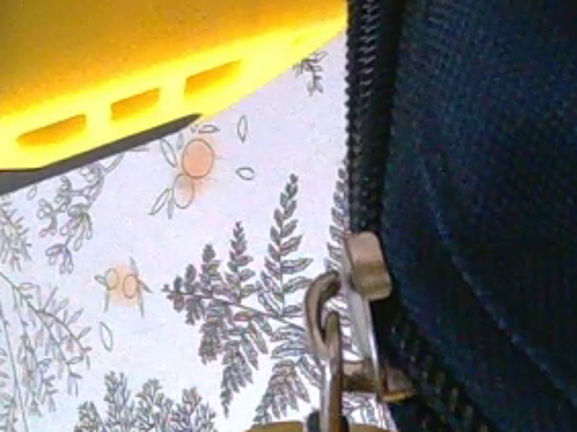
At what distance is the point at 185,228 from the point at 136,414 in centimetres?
5.4

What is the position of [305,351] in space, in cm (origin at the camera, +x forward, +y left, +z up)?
(18.9, -0.4, -3.1)

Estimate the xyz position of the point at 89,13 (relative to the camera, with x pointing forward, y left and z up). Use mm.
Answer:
(102, 26, 26)

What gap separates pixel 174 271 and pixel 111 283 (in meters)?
0.029

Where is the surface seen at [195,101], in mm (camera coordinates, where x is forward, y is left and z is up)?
(115, 13, 17)

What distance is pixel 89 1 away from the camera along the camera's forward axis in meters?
0.102

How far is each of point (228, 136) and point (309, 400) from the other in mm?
72

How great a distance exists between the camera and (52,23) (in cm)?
10.1

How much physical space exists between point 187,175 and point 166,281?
30 mm

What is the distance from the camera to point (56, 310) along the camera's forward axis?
0.258 m

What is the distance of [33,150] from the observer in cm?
10.6

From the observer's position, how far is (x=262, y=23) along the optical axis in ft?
0.347

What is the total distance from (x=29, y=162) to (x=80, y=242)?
0.149 meters

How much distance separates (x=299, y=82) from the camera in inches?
7.80

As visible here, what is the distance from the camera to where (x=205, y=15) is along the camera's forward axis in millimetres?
104

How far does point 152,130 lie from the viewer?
0.389ft

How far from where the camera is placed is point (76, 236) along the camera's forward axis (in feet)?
0.837
